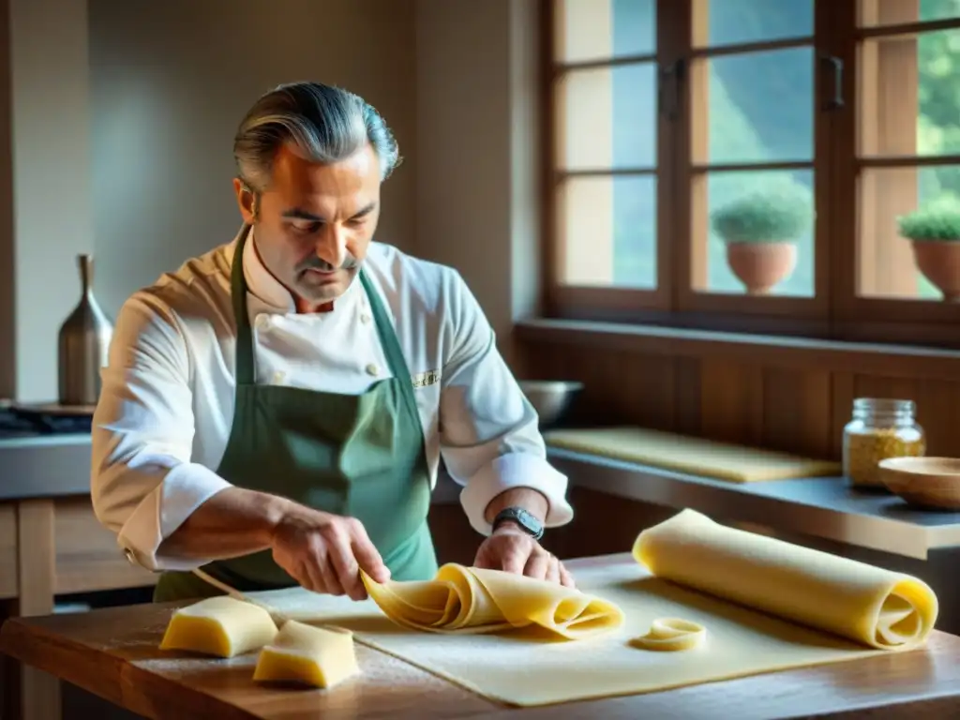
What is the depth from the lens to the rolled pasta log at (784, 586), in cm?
192.5
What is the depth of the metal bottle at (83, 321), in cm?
349.0
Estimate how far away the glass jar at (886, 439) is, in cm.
288.7
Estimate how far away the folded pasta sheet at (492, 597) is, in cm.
187.9
